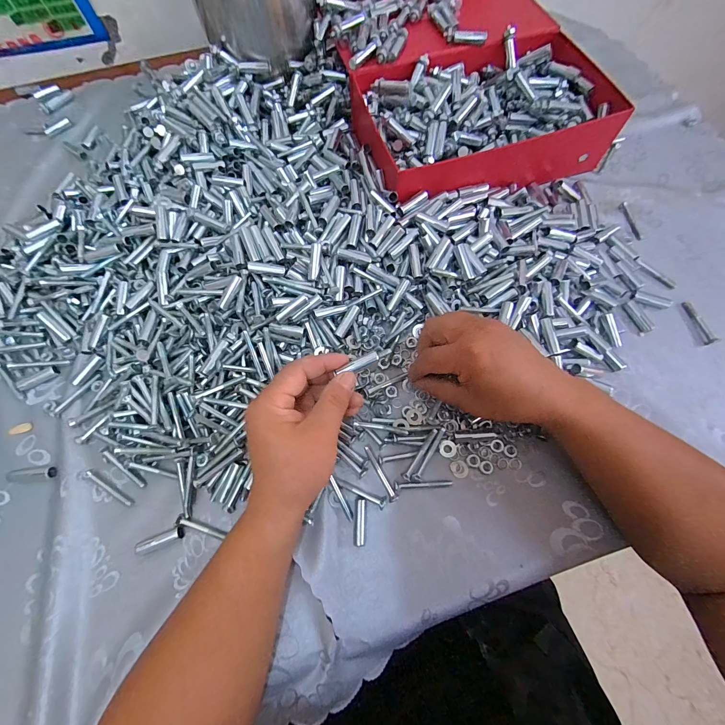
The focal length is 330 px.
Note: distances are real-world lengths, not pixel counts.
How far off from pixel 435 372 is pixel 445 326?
0.141 feet

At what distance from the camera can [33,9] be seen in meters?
0.479

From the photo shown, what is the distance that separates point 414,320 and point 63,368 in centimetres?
39.2

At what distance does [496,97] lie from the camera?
0.440m

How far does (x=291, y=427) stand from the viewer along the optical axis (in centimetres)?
24.0

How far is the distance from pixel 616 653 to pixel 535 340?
1.104 meters

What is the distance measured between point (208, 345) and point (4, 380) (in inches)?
9.19

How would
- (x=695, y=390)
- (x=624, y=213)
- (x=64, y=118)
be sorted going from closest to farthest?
(x=695, y=390), (x=624, y=213), (x=64, y=118)

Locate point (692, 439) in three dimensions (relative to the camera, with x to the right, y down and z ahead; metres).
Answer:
(0.332, 0.078, 0.332)

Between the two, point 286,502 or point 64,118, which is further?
point 64,118

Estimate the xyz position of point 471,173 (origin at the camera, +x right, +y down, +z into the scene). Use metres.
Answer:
(0.133, -0.231, 0.403)

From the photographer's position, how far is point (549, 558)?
297 mm

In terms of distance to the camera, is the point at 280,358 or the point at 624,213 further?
the point at 624,213

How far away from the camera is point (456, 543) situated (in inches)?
11.89

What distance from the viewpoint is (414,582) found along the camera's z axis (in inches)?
11.55

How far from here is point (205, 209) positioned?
0.404 meters

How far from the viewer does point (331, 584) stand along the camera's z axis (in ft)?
0.948

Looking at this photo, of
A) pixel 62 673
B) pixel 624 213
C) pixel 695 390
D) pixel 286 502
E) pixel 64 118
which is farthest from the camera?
pixel 64 118

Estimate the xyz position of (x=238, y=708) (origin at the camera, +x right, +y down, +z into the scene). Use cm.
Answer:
(-8.4, 23.3, 22.1)

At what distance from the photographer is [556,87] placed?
42.8 cm

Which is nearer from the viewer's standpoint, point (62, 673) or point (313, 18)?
point (62, 673)

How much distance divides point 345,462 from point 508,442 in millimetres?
164

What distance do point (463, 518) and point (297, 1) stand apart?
2.154ft
